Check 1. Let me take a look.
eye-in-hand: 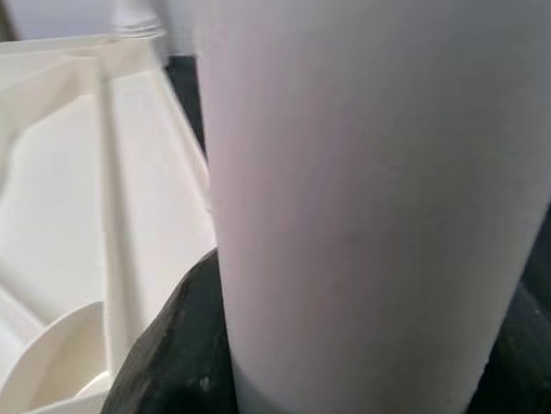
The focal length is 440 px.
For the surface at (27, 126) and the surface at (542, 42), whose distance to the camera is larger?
the surface at (27, 126)

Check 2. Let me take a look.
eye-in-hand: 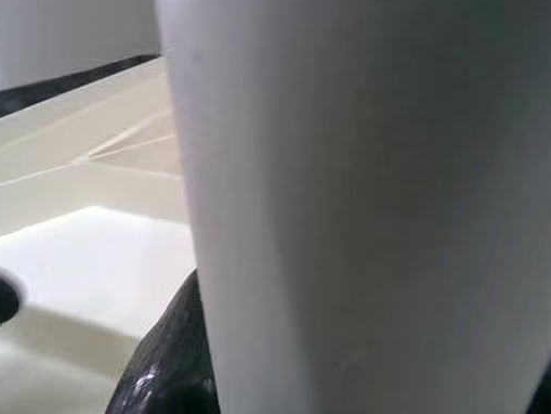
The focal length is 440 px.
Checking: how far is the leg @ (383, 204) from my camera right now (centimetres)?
4.7 cm

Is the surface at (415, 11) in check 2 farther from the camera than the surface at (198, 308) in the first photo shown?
no

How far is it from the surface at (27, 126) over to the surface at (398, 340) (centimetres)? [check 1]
36.0 cm

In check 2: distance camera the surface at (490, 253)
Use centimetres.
4.8 cm

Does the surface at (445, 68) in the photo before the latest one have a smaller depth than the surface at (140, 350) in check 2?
yes

